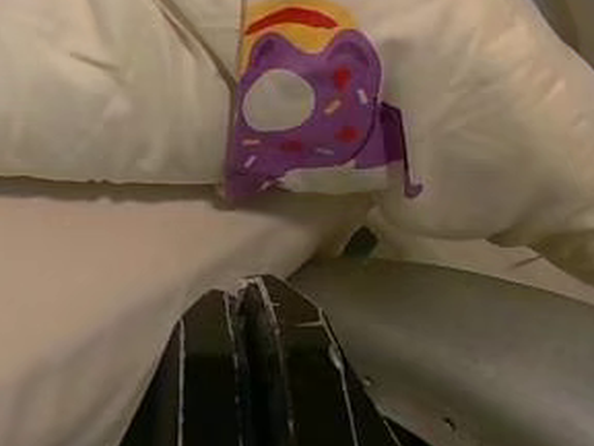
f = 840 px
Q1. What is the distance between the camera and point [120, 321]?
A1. 39.7 centimeters.

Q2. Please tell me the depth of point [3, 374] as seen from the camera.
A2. 36.0 centimeters.

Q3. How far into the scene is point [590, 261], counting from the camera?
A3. 46.0 centimeters.

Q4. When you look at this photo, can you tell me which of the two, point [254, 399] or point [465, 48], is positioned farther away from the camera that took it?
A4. Point [465, 48].

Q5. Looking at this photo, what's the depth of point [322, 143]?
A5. 37.4 centimeters.

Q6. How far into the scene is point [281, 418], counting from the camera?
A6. 7.8 centimeters.

